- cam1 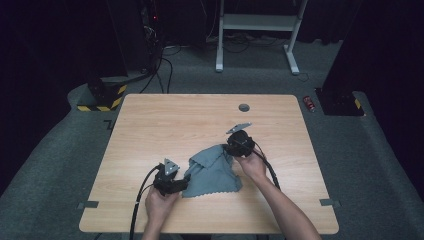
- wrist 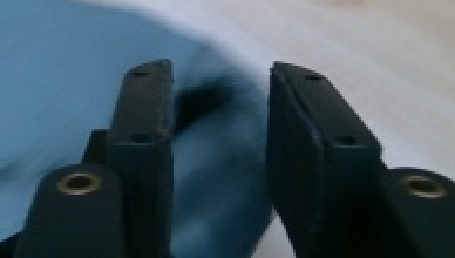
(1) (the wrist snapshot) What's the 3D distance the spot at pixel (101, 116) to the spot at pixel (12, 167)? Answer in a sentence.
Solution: It comes to 1.1 inches.
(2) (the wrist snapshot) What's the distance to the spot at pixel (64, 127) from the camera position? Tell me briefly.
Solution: About 5.5 inches from the camera.
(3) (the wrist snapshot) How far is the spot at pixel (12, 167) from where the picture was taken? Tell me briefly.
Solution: Close to 5.2 inches.
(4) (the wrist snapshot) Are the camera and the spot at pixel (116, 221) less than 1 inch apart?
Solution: no
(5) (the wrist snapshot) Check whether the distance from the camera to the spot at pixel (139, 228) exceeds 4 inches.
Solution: no
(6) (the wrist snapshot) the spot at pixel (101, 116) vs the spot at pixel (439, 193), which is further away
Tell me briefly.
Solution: the spot at pixel (101, 116)
